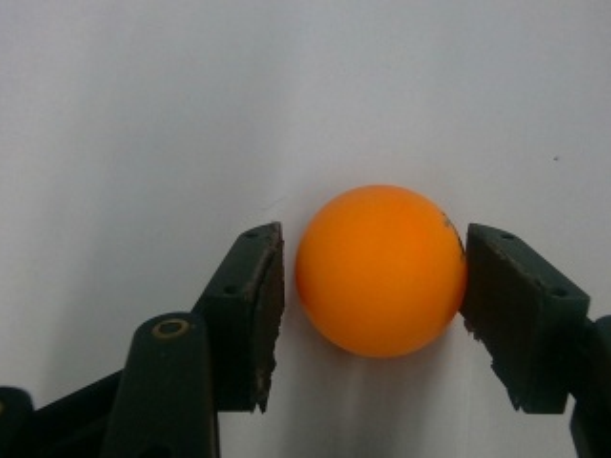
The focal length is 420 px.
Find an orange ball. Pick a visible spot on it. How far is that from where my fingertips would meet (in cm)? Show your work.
Where the fingertips would meet: at (373, 256), depth ~ 11.4 cm
Orange ball: at (380, 266), depth ~ 7.6 cm
Forward = object depth - fingertip depth = 7.6 - 11.4 = -3.8 cm
Right of the fingertips ~ -0.2 cm
Down from the fingertips ~ -0.1 cm
Straight-line distance = sqrt(forward**2 + right**2 + down**2) = sqrt((-3.8)**2 + (-0.2)**2 + (-0.1)**2) = 3.8 cm
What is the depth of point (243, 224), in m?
0.131
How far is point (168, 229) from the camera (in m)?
0.132
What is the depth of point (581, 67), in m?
0.138
